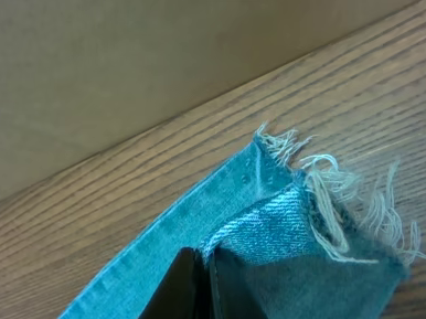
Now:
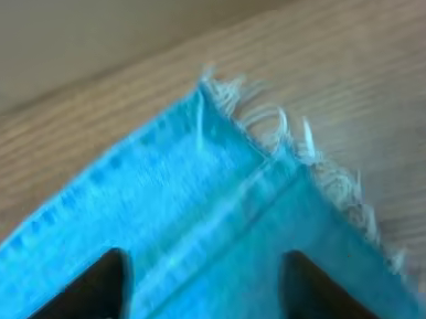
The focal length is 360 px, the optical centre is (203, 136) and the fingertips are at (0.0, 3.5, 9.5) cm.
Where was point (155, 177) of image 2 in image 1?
[219, 222]
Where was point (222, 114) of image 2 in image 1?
[278, 162]
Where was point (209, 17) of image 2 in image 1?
[258, 64]
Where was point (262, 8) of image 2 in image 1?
[302, 53]
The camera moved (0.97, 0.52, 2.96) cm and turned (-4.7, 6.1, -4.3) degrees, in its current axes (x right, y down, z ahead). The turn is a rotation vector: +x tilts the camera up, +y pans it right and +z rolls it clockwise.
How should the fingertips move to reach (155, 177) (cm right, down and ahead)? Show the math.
Same point in image 1: (219, 222)
Lens distortion: small
Corrected for the turn = (219, 222) rotated by (4.7, -6.1, 4.3) degrees = (175, 191)
Disparity in x = 175 - 155 = 20 px
Pixels from centre = 175 - 203 = -28 px
Depth = (focal length * move right - pixels from centre * move ahead) / disparity = (360 * 0.97 - (-28) * 2.96) / 20 = (349.2 - (-82.88)) / 20 = 432.08 / 20 = 21.6 cm
Right of the camera = (x - centre x) * depth / focal length = (155 - 203) * 21.6 / 360 = -2.9 cm
Down from the camera = (y - centre y) * depth / focal length = (177 - 136) * 21.6 / 360 = 2.5 cm
Offset = (right, down, depth) - fingertips = (-2.9, 2.5, 21.6) - (0.0, 3.5, 9.5) = (-2.9, -1.0, 12.1) cm
Is that point where the fingertips would close? no
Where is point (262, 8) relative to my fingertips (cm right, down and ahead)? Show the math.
Same point in image 1: (302, 53)
Lens distortion: small
Corrected for the turn = (302, 53) rotated by (4.7, -6.1, 4.3) degrees = (270, 30)
Disparity in y = 30 - 8 = 22 px
Pixels from centre = 30 - 136 = -106 px
Depth = (focal length * move down - pixels from centre * move ahead) / disparity = (360 * 0.52 - (-106) * 2.96) / 22 = (187.2 - (-313.76)) / 22 = 500.96 / 22 = 22.8 cm
Right of the camera = (x - centre x) * depth / focal length = (262 - 203) * 22.8 / 360 = 3.7 cm
Down from the camera = (y - centre y) * depth / focal length = (8 - 136) * 22.8 / 360 = -8.1 cm
Offset = (right, down, depth) - fingertips = (3.7, -8.1, 22.8) - (0.0, 3.5, 9.5) = (3.7, -11.6, 13.3) cm
Is that point where the fingertips would close? no
